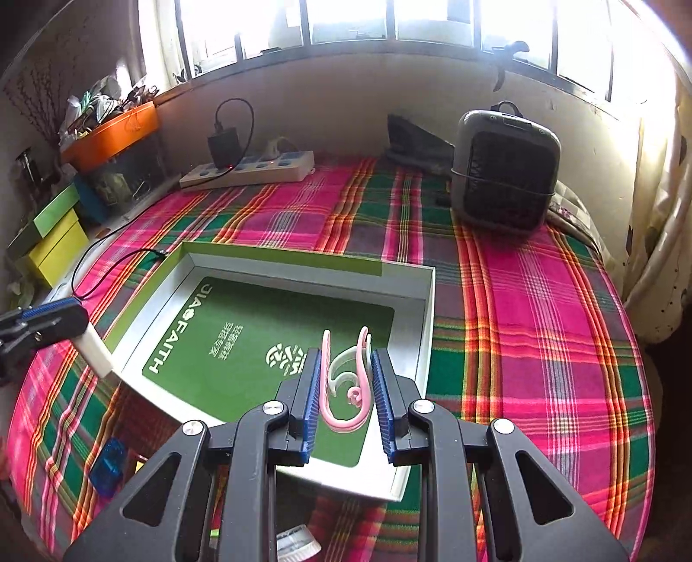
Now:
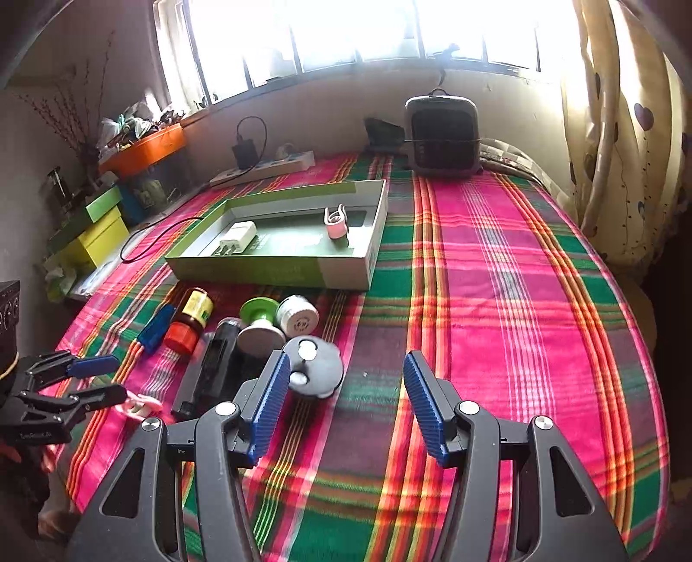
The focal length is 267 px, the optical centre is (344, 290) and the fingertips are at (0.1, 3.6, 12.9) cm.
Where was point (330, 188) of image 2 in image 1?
[341, 261]
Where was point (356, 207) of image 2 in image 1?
[379, 295]
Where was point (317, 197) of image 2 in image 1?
[320, 269]
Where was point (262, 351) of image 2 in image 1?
out of view
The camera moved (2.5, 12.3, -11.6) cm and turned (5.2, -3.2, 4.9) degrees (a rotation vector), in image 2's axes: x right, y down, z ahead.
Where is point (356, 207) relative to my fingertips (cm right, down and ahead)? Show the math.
Match in image 1: (379, 295)
Lens distortion: small
Corrected for the turn = (379, 295) rotated by (-5.2, 3.2, -4.9) degrees = (396, 316)
Parallax in y = 316 − 207 = 109 px
Pixels from centre = 316 − 290 = 26 px
Depth = (focal length × move down − pixels from centre × move ahead) ÷ parallax = (267 × 12.3 − 26 × (-11.6)) ÷ 109 = (3284.1 − (-301.6)) ÷ 109 = 3585.7 ÷ 109 = 32.9 cm
Right of the camera ≈ 1.5 cm
Down from the camera ≈ -10.6 cm
From the fingertips = (right, down, depth) − fingertips = (1.5, -10.6, 32.9) − (0.1, 3.6, 12.9) = (1.4, -14.2, 20.0) cm
Is that point where the fingertips would close? no
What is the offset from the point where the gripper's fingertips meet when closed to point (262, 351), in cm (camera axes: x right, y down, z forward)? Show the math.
Match in image 1: out of view, so can't triangulate
Depth ≈ 18.1 cm
Right of the camera ≈ -5.8 cm
Down from the camera ≈ 4.4 cm
From the fingertips = (right, down, depth) − fingertips = (-5.8, 4.4, 18.1) − (0.1, 3.6, 12.9) = (-5.9, 0.8, 5.2) cm
Is that point where the fingertips would close? no
